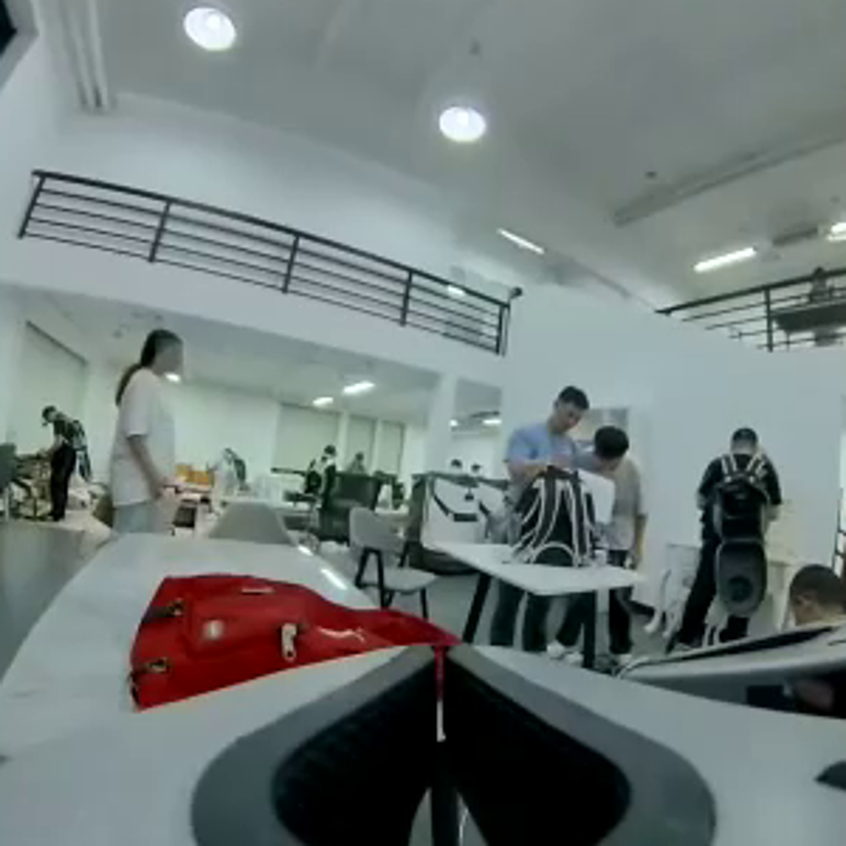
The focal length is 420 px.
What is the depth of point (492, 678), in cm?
8.7
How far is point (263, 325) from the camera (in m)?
4.46
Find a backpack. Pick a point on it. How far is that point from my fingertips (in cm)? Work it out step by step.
Where the fingertips would meet: pixel (466, 635), depth: about 11.0 cm
Backpack: pixel (556, 520), depth: about 169.9 cm
Forward = object depth - fingertip depth = 169.9 - 11.0 = 158.9 cm
Right of the fingertips: about 48.5 cm
Down from the fingertips: about 27.9 cm
Straight-line distance = sqrt(forward^2 + right^2 + down^2) = sqrt(158.9^2 + 48.5^2 + 27.9^2) = 168.5 cm
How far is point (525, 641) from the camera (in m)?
2.26
